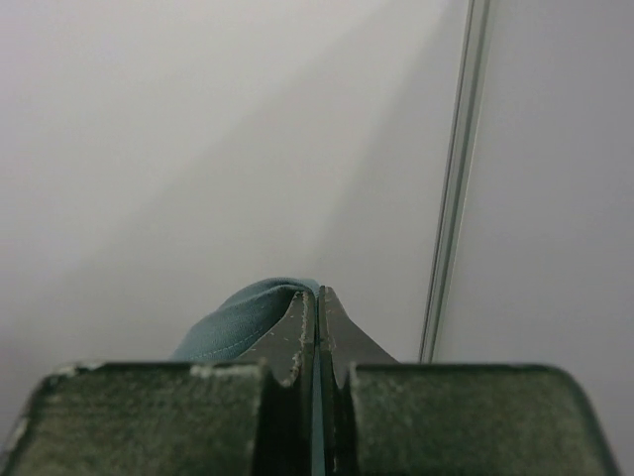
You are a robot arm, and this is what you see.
Work out how far point (564,138) is from the camera's viewpoint. [m] Roughly is fine.
Answer:
About 0.45 metres
Give me the depth of point (451,328). [m] Roughly is fine.
Answer:
About 0.74 metres
What is the distance between the camera and point (26,23), in m? Roughly is fine.
Answer:
About 0.50 metres
What's the camera's distance to point (276,174), in m? Roughly is fine.
Answer:
About 0.63 metres
Does point (559,17) lie beyond 0.7 metres of the camera? Yes or no?
Answer:
No
